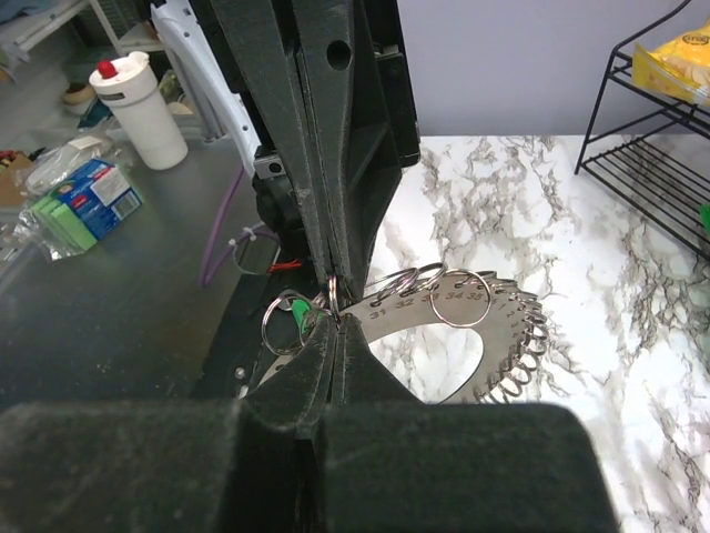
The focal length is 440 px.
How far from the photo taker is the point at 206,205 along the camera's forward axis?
66.5 centimetres

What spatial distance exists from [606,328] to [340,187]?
0.41 m

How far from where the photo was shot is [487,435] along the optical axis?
33 mm

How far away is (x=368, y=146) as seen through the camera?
171mm

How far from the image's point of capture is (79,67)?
240.8 cm

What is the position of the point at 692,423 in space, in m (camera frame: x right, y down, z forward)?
(0.295, 0.136, 0.379)

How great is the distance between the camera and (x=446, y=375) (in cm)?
44.0

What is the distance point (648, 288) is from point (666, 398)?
0.416 ft

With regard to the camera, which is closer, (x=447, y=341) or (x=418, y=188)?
(x=447, y=341)

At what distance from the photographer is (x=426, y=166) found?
2.148 feet

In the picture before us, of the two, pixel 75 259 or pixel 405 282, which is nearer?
pixel 405 282

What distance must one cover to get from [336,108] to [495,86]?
1.929 ft

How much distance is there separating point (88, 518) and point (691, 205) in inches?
26.23

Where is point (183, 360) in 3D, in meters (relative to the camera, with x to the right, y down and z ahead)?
(-0.199, 0.104, 0.495)

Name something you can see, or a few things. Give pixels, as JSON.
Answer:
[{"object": "silver metal keyring", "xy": [499, 317]}, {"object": "green-headed key", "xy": [297, 312]}]

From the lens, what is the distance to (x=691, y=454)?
0.36m

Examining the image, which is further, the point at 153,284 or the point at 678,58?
the point at 153,284

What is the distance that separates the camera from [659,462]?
14.29 inches
